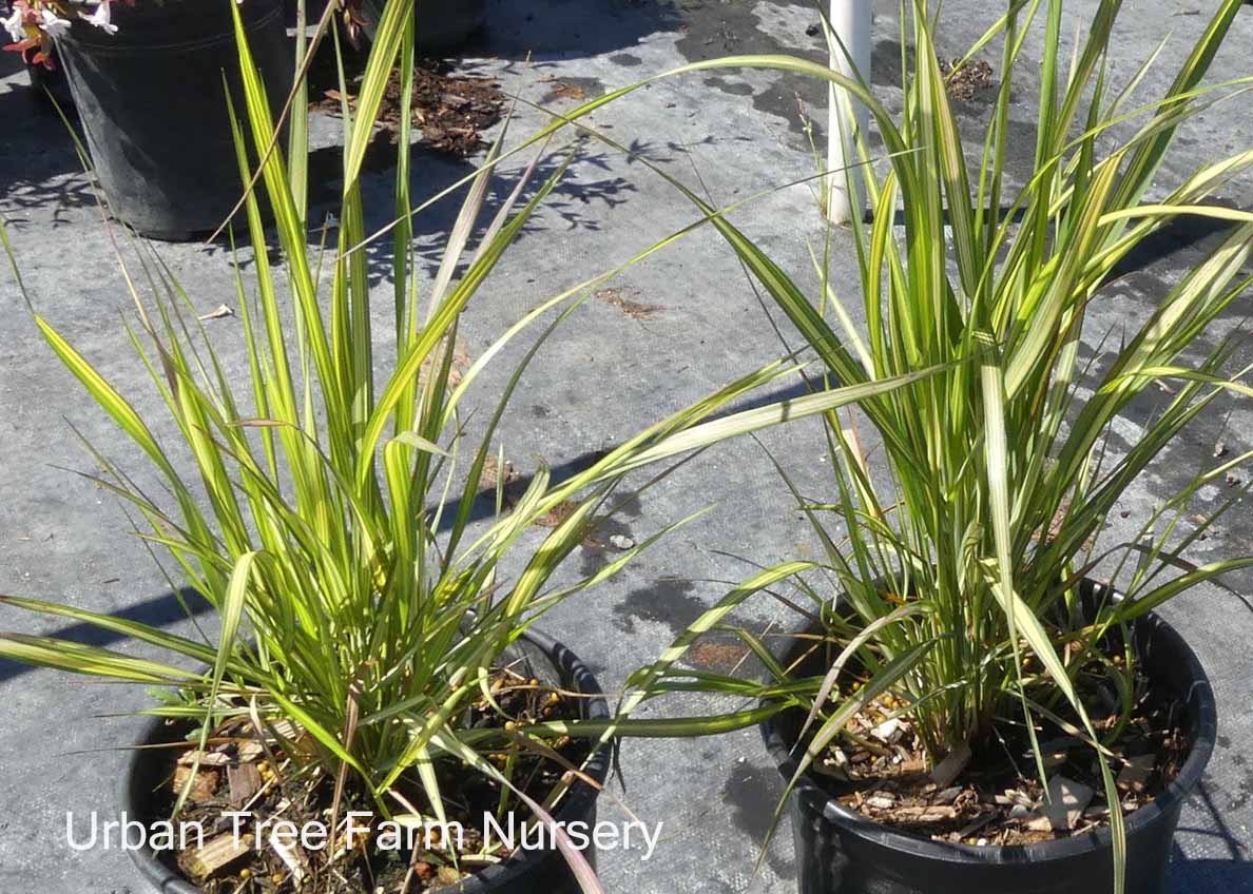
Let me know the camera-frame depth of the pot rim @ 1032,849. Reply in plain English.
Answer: In camera coordinates, the pot rim @ 1032,849 has a depth of 119.5 cm.
